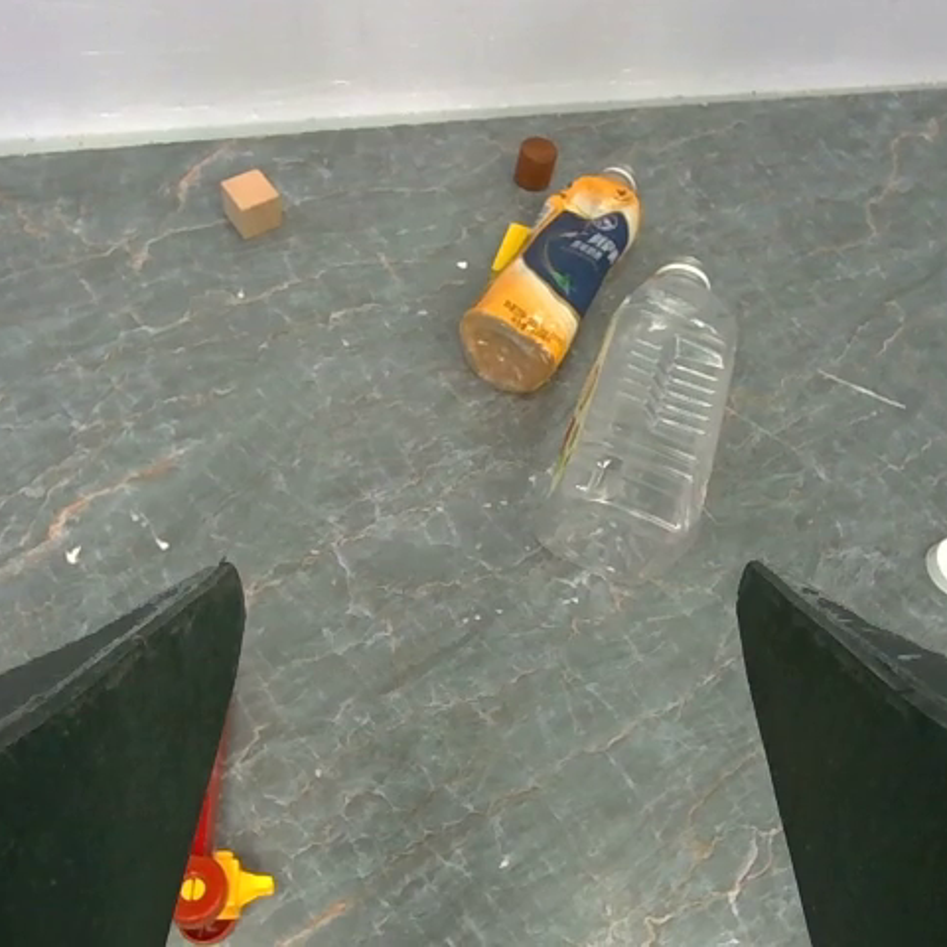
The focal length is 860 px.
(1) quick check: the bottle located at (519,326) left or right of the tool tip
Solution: For the bottle located at (519,326), it's right.
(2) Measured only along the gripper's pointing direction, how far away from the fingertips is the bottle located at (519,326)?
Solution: Something like 32.5cm.
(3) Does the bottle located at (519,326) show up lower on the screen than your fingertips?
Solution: No.
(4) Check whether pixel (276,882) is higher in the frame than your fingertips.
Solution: No.
